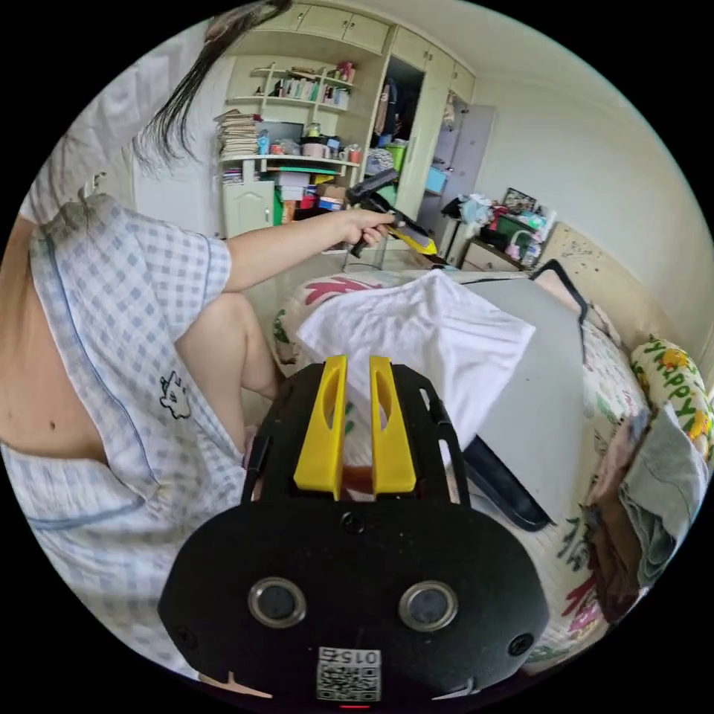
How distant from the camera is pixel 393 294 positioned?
391mm

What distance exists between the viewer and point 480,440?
22.5cm

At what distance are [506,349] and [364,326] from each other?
0.24 meters

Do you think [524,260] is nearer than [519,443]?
No

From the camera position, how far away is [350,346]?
30.2cm

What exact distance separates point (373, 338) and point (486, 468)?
0.762 feet

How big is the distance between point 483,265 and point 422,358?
2.05 m

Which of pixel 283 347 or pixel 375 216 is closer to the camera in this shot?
pixel 375 216

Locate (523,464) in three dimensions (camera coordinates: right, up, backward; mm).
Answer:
(218, -135, -201)

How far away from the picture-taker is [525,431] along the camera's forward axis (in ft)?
0.78

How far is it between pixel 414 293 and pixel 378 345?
17.6cm

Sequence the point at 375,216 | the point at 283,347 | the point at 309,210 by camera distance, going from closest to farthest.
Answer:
the point at 375,216 → the point at 283,347 → the point at 309,210

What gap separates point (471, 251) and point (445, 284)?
1.86 metres

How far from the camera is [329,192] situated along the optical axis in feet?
5.41

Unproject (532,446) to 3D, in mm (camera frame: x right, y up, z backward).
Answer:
(251, -122, -221)

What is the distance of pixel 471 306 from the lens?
1.254ft

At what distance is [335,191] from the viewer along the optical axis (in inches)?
65.66

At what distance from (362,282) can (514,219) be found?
7.036ft

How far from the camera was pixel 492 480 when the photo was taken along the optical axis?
0.623ft

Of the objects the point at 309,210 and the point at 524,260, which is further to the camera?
the point at 309,210

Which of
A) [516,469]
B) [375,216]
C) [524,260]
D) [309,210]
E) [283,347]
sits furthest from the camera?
[309,210]

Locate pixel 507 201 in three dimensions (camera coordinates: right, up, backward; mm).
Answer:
(1691, 1791, -1548)

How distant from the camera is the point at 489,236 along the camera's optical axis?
160.4cm
